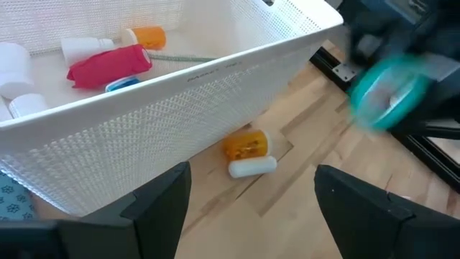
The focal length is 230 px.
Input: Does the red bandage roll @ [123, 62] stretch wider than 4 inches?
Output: No
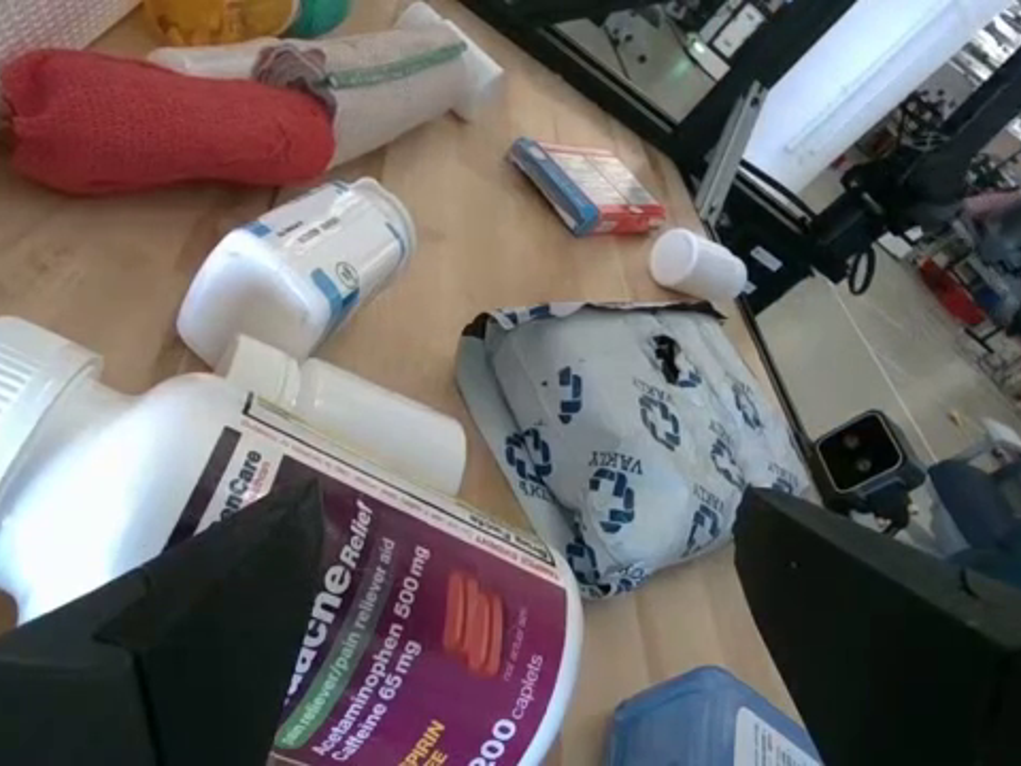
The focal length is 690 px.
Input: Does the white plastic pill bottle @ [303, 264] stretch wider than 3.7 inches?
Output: No
